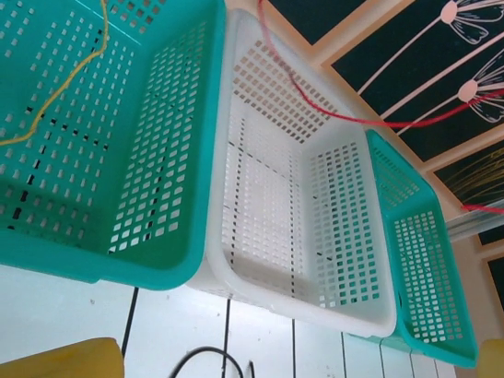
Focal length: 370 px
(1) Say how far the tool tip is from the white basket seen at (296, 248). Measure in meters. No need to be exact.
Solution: around 0.40 m
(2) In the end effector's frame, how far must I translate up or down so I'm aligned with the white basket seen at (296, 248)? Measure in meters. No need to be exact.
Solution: down 0.18 m
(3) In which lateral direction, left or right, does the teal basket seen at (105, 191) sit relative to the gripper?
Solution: left
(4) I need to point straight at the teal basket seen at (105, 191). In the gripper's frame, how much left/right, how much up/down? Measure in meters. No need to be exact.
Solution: left 0.17 m, down 0.04 m
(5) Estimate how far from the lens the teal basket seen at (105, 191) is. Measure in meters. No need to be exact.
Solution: around 0.32 m
